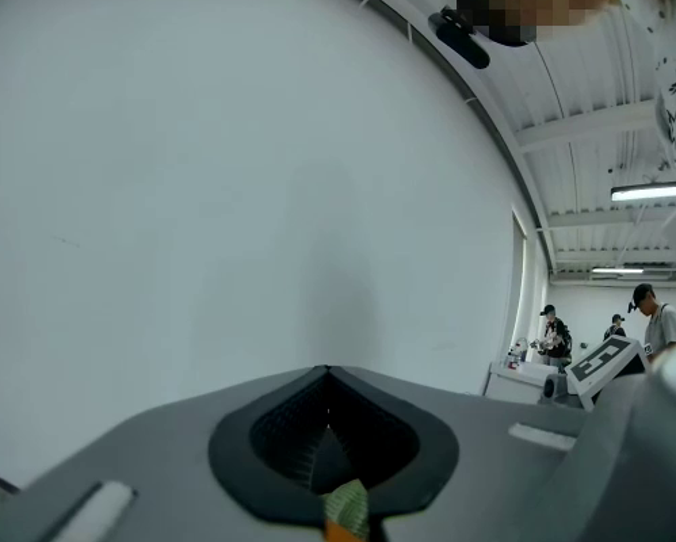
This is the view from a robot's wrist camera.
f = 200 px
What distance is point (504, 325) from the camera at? From the lens, point (504, 325) is about 55.5 inches away.
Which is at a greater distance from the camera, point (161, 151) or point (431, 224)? In terms of distance to the camera, between point (161, 151) and point (431, 224) the larger belongs to point (431, 224).
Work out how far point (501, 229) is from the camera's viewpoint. Looking through the camera, point (501, 229) is about 52.9 inches away.
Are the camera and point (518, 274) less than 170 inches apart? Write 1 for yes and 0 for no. 1
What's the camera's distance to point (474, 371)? The distance between the camera and point (474, 371) comes out to 43.2 inches.
